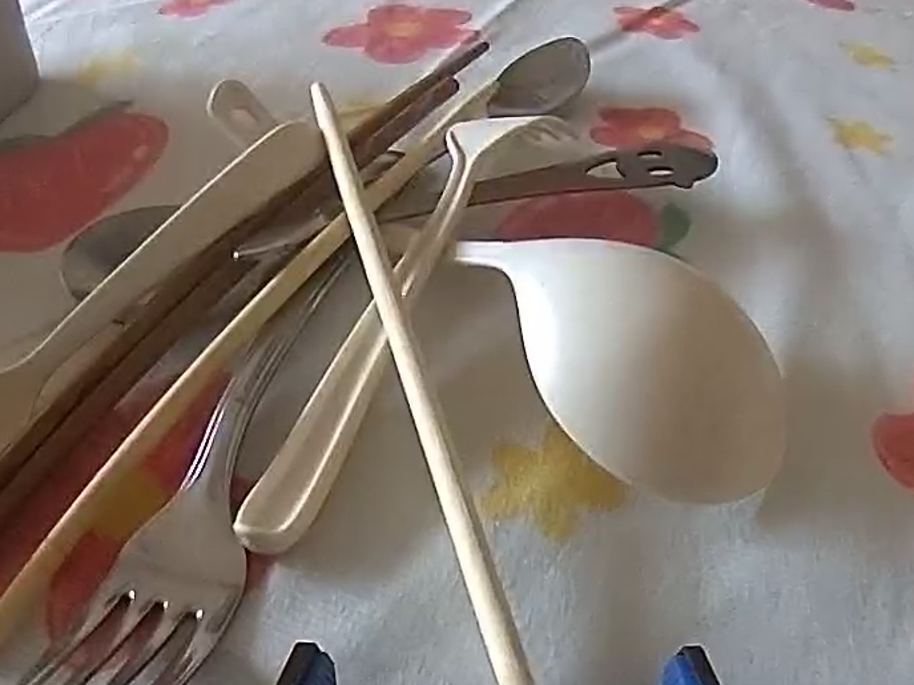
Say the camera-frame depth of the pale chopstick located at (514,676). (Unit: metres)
0.125m
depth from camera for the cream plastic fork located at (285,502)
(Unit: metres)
0.147m
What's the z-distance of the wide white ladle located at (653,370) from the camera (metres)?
0.144m
